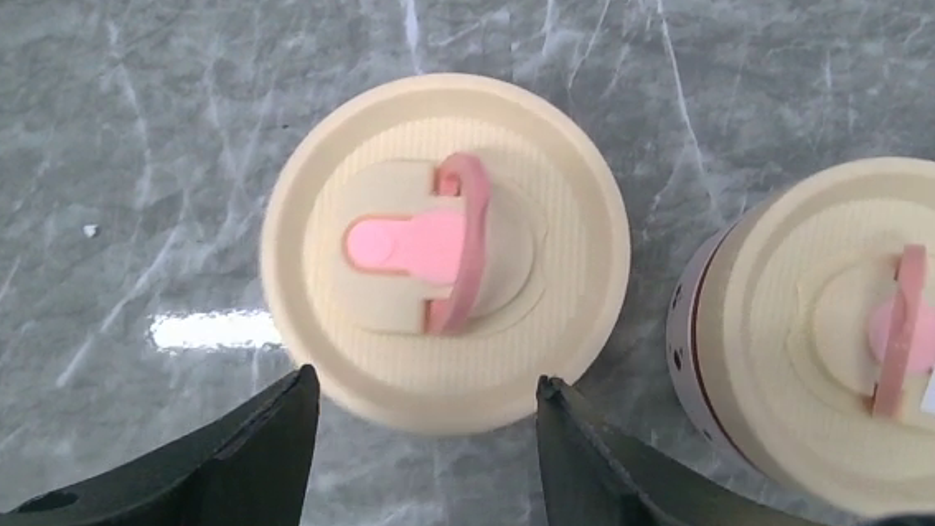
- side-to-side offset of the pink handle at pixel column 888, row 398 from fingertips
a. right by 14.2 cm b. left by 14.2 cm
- a
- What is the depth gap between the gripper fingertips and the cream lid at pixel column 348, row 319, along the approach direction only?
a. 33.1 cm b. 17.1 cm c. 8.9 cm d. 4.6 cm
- d
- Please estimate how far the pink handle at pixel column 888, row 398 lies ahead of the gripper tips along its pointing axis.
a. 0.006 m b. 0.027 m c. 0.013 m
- b
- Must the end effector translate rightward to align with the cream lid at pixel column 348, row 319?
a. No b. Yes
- a
